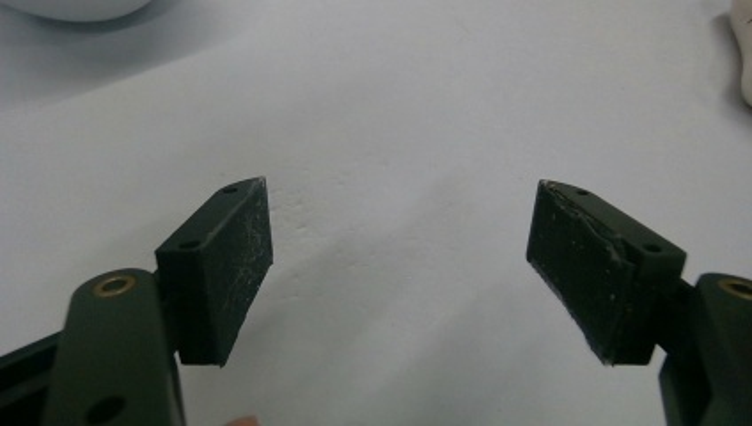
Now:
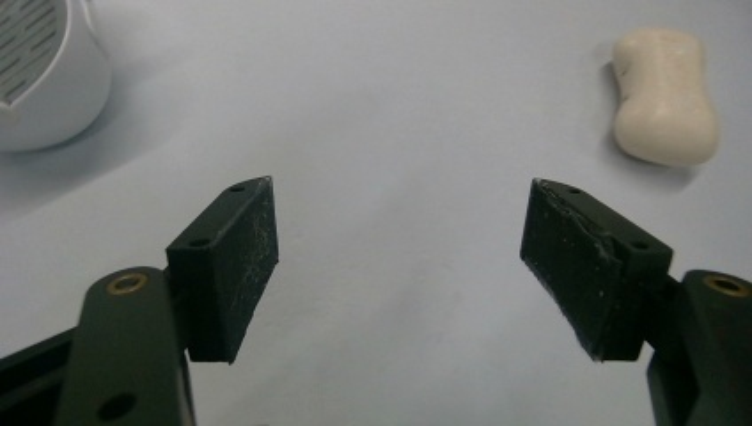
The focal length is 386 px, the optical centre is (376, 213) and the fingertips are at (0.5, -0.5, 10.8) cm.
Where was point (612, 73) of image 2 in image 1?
[728, 25]
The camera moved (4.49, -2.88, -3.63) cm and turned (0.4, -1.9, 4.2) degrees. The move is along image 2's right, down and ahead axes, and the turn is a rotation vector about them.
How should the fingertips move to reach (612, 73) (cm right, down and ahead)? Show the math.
Same point in image 1: (728, 25)
Lens distortion: small
Corrected for the turn = (728, 25) rotated by (-0.4, 1.9, -4.2) degrees = (736, -4)
Shift in x = 736 - 612 = 124 px
Pixels from centre = 736 - 376 = 360 px
Depth = (focal length · move right - pixels from centre · move ahead) / shift = (386 · 4.49 - 360 · (-3.63)) / 124 = (1733.14 - (-1306.8)) / 124 = 3039.94 / 124 = 24.5 cm
Right of the camera ≈ 15.2 cm
Down from the camera ≈ -9.0 cm
Offset = (right, down, depth) - fingertips = (15.2, -9.0, 24.5) - (0.5, -0.5, 10.8) = (14.7, -8.5, 13.7) cm
Between the fingers? no
